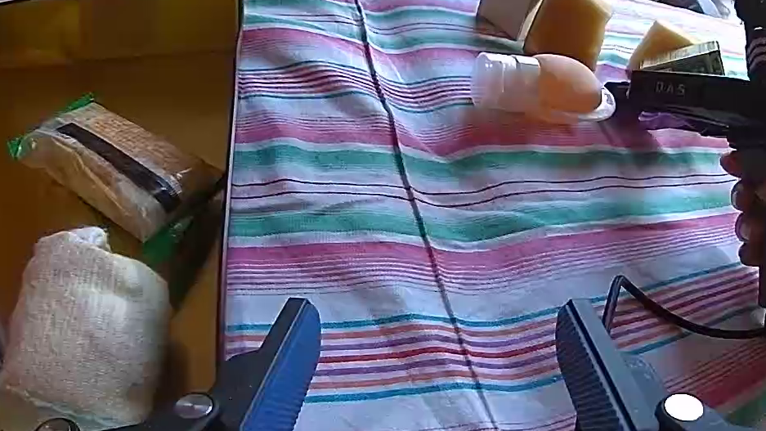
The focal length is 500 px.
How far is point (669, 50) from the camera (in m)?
0.395
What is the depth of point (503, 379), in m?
0.182
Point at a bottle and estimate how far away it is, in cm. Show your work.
Position in the image: (550, 87)
Edge pixels: (541, 119), (546, 54)
Size in the image = sqrt((546 - 541)^2 + (119 - 54)^2) = 65 px
Physical size: about 4.1 cm
Distance from the camera = focal length * physical size / size in the image = 500 * 4.1 / 65 = 31.5 cm
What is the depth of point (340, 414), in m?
0.156
